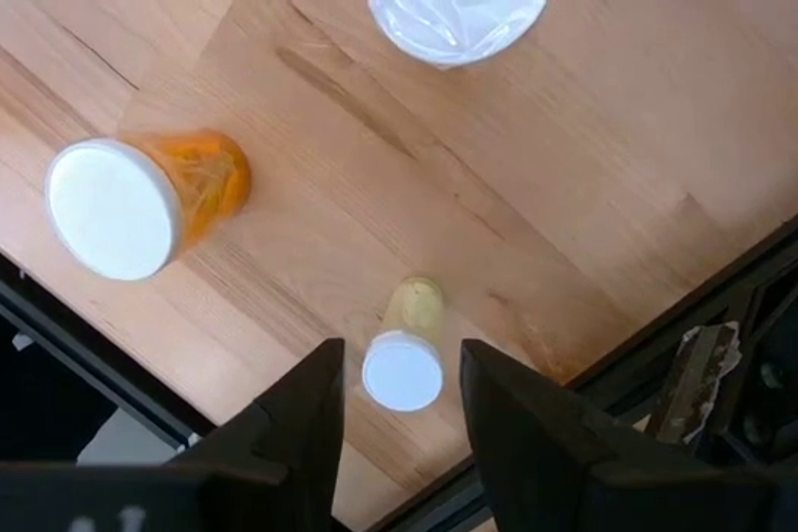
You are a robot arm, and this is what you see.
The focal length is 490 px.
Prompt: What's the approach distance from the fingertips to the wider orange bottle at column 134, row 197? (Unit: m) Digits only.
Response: 0.046

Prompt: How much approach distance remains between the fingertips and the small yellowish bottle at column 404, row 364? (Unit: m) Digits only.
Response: 0.038

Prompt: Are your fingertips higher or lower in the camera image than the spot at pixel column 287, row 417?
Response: higher

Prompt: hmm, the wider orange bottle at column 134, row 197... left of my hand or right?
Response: left

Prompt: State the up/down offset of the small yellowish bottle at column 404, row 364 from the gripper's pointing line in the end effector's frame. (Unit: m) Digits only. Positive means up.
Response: -0.025

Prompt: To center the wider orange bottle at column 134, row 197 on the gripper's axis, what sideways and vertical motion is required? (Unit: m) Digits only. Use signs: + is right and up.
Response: (-0.078, 0.027)

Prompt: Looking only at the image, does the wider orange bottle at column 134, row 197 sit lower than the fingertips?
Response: no

